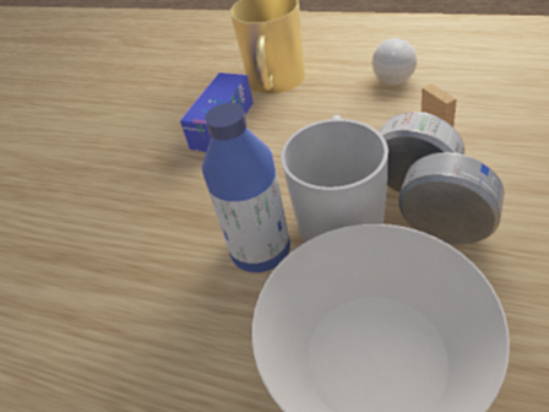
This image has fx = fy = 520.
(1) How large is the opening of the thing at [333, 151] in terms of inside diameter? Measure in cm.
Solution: 8.5
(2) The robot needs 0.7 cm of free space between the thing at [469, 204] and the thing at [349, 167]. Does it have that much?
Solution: Yep
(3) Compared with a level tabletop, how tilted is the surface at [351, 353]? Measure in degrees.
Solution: 0
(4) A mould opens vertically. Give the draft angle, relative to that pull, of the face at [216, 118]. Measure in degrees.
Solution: 90
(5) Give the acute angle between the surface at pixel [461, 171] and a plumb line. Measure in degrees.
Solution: 82
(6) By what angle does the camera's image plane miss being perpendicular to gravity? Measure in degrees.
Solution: 44
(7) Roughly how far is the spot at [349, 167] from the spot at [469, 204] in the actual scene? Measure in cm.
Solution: 12.5
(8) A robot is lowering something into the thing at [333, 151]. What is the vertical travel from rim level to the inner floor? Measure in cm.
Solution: 9.2
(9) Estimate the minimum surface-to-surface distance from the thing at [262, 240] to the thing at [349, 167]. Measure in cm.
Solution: 0.7
